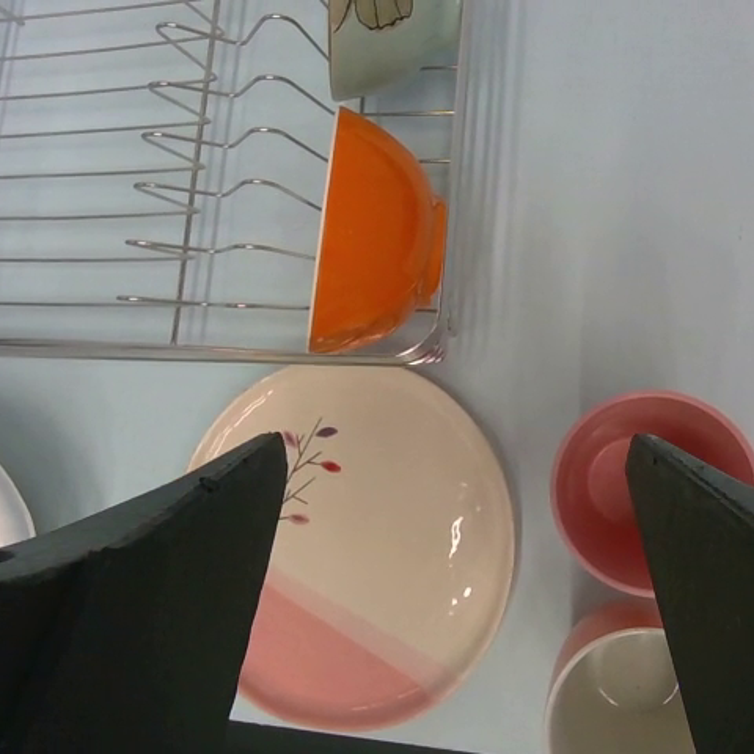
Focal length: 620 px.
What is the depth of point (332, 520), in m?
0.361
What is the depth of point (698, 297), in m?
0.337
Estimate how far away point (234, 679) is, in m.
0.118
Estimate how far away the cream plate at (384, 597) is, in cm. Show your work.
Physical size ≈ 20.4 cm
Edge pixels: (325, 367), (403, 720)
Size in the image = √((403 − 325)² + (720 − 367)²) = 362 px
Depth = focal length × physical size / size in the image = 620 × 20.4 / 362 = 34.9 cm
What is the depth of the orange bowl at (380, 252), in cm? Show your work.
Physical size ≈ 9.0 cm
Edge pixels: (369, 343), (395, 139)
Size in the image = √((395 − 369)² + (343 − 139)²) = 206 px
Depth = focal length × physical size / size in the image = 620 × 9.0 / 206 = 27.1 cm
